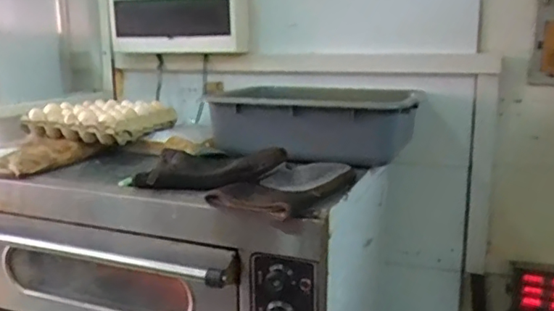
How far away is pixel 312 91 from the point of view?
1730mm

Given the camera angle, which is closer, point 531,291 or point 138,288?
point 138,288

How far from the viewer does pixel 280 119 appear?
1.30m

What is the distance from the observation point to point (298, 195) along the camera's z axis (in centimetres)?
100.1

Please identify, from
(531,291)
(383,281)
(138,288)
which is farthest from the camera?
(383,281)

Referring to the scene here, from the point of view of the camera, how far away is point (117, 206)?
1.08 metres

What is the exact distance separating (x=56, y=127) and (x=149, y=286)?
50.3 centimetres

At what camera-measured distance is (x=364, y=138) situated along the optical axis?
133.9 centimetres

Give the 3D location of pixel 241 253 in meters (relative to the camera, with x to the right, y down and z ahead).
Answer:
(-0.064, 0.175, 0.974)

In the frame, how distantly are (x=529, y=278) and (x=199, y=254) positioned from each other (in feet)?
3.01

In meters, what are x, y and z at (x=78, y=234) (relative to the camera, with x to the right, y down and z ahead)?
(-0.421, 0.168, 1.153)

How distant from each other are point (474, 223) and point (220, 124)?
0.75m

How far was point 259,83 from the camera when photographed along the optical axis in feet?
5.59

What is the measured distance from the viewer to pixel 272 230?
0.92 meters

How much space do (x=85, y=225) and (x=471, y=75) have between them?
1.07 meters

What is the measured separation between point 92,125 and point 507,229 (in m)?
1.12

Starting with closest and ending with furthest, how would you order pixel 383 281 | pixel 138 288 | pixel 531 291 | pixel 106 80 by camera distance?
pixel 138 288 → pixel 531 291 → pixel 383 281 → pixel 106 80

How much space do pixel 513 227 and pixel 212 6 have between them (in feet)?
3.35

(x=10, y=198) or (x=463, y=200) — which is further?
(x=463, y=200)

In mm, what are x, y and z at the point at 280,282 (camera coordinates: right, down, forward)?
(7, 221, 950)

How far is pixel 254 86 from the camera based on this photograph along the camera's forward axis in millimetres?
1711

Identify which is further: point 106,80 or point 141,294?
point 106,80

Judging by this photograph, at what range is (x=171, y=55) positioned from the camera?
169.7cm
